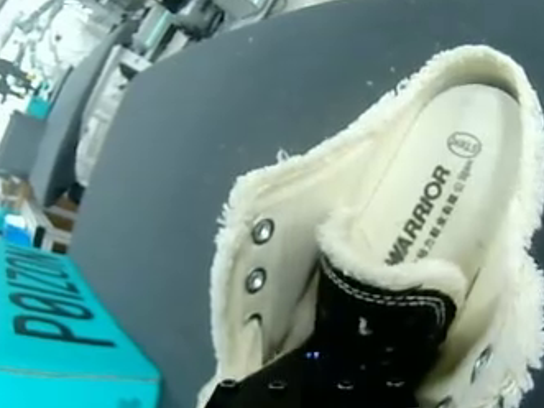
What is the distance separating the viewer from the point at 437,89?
0.420 ft

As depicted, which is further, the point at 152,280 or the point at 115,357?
the point at 152,280

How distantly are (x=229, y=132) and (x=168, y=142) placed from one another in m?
0.101

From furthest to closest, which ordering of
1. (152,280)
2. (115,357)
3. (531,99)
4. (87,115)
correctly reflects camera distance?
1. (87,115)
2. (152,280)
3. (115,357)
4. (531,99)

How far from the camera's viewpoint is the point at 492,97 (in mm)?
116

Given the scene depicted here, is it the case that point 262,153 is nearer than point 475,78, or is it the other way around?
point 475,78

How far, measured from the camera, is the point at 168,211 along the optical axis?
0.316 meters

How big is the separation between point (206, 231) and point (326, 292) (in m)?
0.178

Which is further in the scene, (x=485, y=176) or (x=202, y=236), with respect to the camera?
(x=202, y=236)

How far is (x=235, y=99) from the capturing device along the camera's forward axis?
30.6 centimetres

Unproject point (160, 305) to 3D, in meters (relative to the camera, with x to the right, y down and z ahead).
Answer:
(-0.099, 0.086, 0.283)

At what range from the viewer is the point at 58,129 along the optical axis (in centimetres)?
108.9

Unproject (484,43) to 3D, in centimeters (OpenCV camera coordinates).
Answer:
(12.9, -10.4, 17.2)

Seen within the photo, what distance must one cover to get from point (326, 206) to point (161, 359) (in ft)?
0.737

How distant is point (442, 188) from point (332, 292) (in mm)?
55

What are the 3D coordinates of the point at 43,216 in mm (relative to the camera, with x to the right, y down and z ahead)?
(-834, 29, 1065)

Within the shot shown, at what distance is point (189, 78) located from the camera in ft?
1.270

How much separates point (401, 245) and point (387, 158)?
0.035 m

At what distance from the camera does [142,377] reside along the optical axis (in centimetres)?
24.7

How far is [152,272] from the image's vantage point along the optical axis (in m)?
0.306

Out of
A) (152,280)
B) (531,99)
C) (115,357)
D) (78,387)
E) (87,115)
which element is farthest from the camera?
(87,115)

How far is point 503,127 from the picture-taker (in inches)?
4.32

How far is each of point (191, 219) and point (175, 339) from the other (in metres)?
0.100
